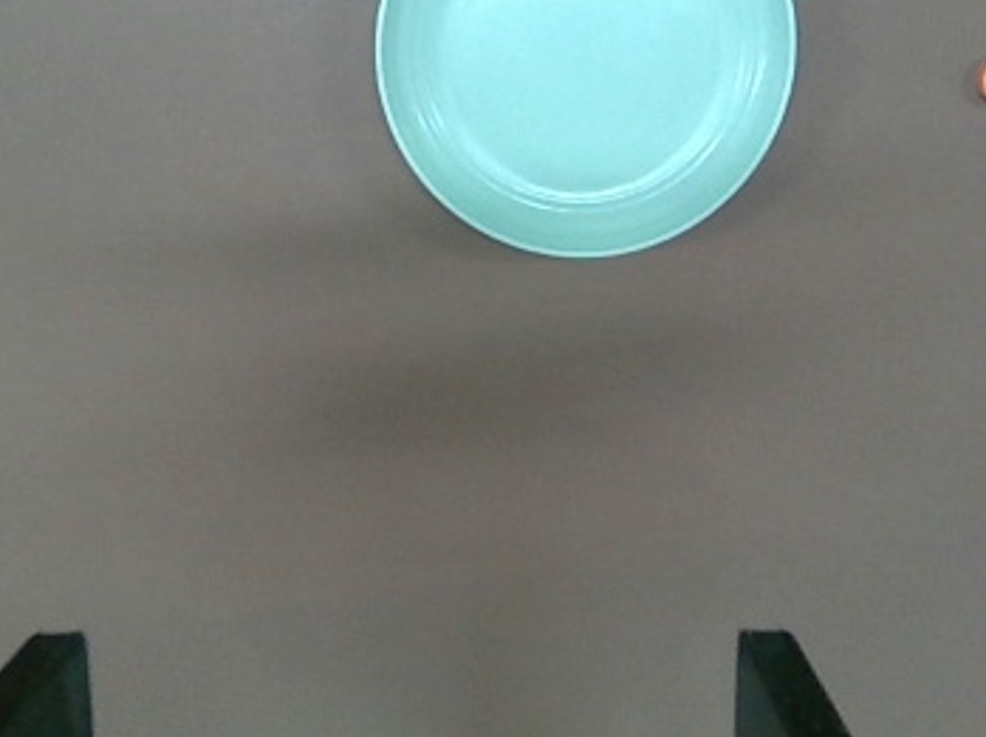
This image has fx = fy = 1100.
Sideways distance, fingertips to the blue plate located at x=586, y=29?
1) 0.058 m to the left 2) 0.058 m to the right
2
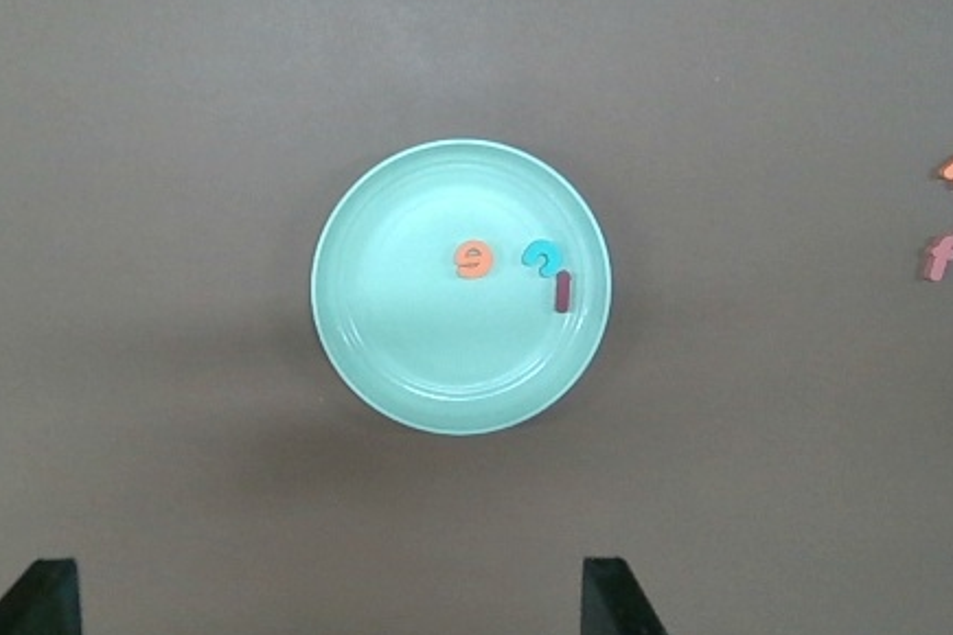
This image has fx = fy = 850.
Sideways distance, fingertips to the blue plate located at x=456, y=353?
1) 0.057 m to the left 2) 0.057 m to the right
2
